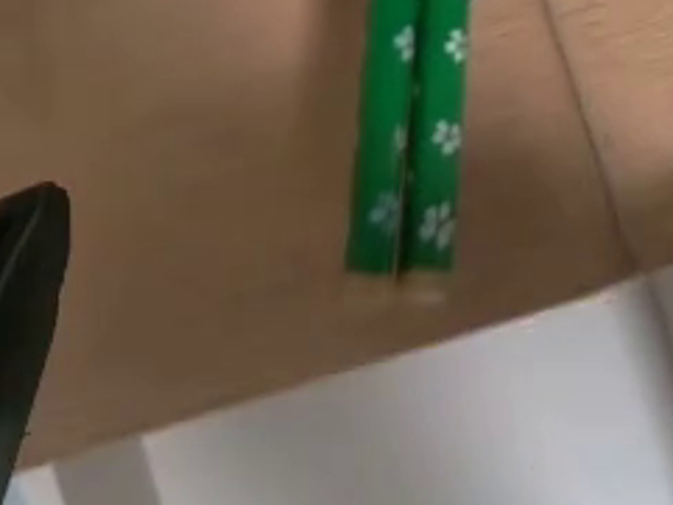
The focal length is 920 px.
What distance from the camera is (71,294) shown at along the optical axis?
0.525ft

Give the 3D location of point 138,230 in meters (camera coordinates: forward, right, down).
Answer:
(0.161, -0.034, -0.004)

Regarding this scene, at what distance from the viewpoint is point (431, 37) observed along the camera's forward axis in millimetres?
149

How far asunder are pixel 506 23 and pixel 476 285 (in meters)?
0.046

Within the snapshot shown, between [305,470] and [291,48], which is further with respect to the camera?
[305,470]

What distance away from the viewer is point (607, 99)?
156mm

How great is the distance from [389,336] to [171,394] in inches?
1.53

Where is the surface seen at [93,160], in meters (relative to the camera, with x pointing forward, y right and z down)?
(0.161, -0.042, -0.016)

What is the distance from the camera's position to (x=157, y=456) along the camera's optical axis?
53.0 cm

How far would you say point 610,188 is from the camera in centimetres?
15.6

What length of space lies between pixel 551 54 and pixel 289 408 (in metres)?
0.418

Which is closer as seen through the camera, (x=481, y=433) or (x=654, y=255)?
(x=654, y=255)

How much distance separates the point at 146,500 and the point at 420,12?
41.5 cm

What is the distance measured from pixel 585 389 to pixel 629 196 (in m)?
0.408

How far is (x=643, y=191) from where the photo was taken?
0.155m

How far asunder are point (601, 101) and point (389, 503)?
17.02 inches

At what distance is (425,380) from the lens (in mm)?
547

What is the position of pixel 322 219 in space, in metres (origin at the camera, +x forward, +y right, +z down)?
(0.158, -0.002, -0.006)

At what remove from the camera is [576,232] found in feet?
0.513

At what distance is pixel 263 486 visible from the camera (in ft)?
1.788

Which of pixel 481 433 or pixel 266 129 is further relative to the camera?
pixel 481 433
